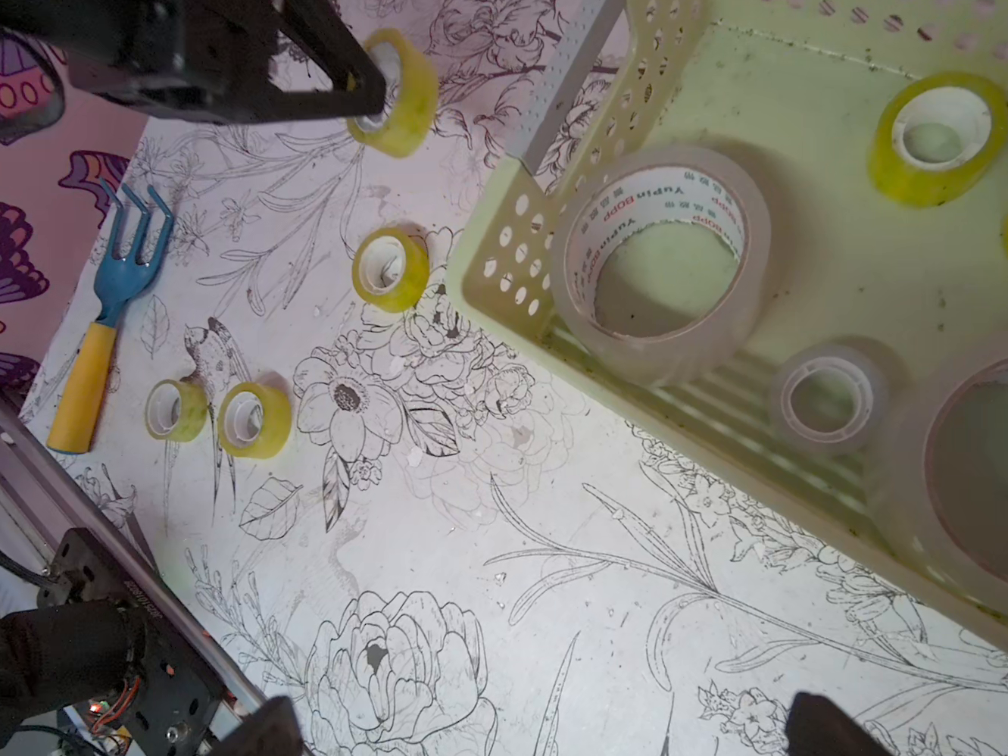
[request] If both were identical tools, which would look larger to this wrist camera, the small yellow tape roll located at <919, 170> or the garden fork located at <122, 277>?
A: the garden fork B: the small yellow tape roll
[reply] B
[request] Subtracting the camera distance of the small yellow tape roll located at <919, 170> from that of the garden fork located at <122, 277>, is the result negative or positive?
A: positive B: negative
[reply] A
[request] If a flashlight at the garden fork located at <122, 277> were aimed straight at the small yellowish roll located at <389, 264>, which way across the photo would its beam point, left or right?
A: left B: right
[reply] B
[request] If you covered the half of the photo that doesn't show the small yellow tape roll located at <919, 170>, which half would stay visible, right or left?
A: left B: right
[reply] B
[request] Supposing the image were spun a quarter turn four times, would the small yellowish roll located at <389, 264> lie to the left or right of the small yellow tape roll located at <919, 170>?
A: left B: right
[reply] A
